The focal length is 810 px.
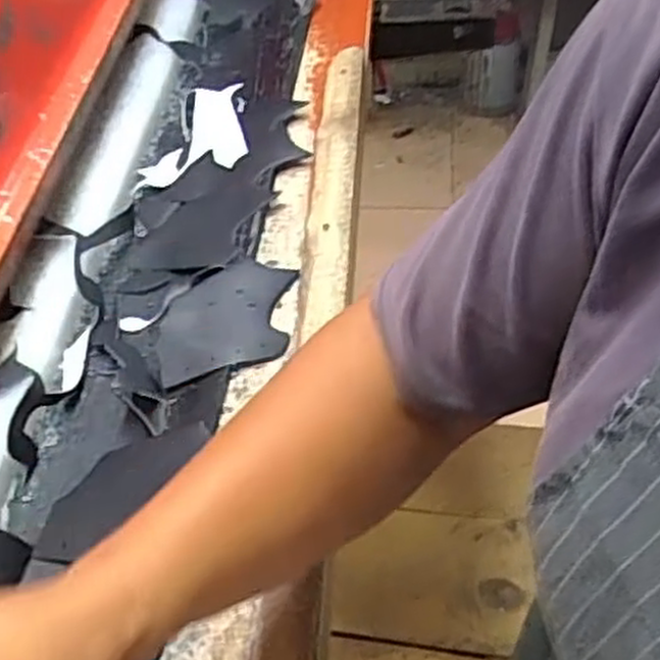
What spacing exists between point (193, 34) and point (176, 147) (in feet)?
0.732

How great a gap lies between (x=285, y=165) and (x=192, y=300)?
0.173 metres

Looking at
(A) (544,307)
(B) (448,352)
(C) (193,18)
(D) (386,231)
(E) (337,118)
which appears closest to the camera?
(A) (544,307)

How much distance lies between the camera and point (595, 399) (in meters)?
0.285

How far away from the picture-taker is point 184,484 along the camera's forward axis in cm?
37.1

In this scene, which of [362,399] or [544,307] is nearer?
[544,307]

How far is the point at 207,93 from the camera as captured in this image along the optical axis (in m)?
0.815

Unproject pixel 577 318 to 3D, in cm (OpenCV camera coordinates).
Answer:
(9.5, -0.4, 31.1)

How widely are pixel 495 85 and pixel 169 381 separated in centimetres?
187.9

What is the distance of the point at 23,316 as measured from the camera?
2.104ft

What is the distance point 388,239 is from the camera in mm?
2165

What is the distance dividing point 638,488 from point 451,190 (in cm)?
207.0

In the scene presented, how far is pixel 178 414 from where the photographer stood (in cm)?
58.9

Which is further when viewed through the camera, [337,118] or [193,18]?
[193,18]

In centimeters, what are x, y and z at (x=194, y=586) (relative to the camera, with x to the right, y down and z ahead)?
(-5.6, 10.6, 33.7)

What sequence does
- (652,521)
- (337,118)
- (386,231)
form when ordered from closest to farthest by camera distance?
(652,521)
(337,118)
(386,231)

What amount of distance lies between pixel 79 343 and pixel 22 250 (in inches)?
3.38

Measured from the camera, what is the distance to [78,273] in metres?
0.663

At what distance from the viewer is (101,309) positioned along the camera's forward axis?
2.208 feet

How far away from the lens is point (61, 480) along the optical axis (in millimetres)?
579

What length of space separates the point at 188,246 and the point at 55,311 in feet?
0.418

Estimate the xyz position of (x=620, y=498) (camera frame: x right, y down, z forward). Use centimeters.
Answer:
(9.4, 5.4, 26.4)
